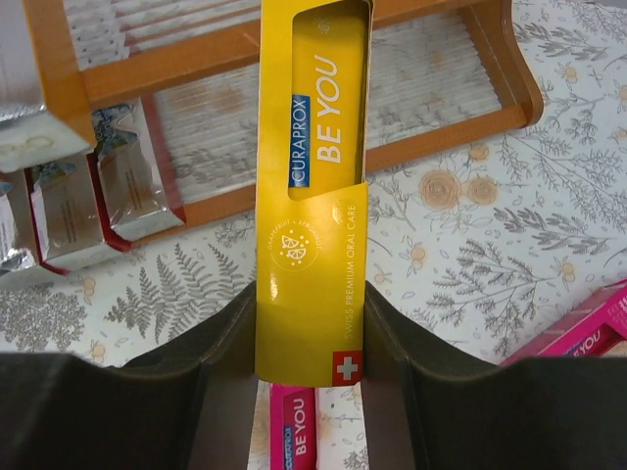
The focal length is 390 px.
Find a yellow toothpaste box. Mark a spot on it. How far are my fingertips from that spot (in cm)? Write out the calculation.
Where the fingertips would meet: pixel (310, 288), depth ≈ 14.9 cm
Yellow toothpaste box: pixel (312, 190), depth ≈ 12.4 cm
Forward = object depth − fingertip depth = 12.4 − 14.9 = -2.5 cm
Right of the fingertips ≈ 0.1 cm
Down from the fingertips ≈ -3.5 cm
Straight-line distance = √(forward² + right² + down²) = √((-2.5)² + 0.1² + (-3.5)²) = 4.3 cm
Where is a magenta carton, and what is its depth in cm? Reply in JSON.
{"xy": [593, 330], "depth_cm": 30.8}
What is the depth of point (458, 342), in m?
0.337
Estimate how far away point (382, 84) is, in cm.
38.0
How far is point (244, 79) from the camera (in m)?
0.379
